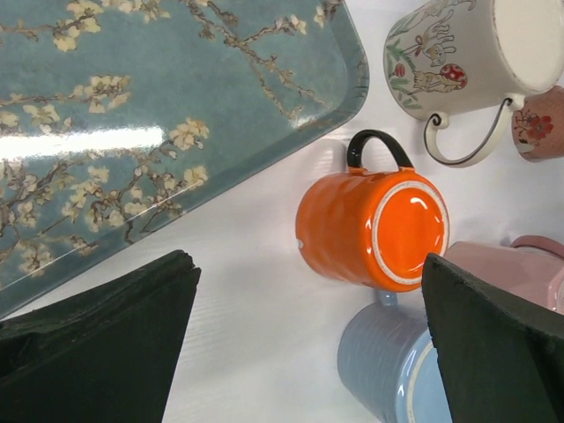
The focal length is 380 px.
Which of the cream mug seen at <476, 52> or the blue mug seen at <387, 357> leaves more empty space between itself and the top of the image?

the blue mug

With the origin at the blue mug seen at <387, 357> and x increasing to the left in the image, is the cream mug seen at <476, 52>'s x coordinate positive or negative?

negative

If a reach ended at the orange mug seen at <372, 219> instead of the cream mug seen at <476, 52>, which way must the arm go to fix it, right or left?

right

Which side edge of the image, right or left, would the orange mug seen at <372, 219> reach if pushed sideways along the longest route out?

left

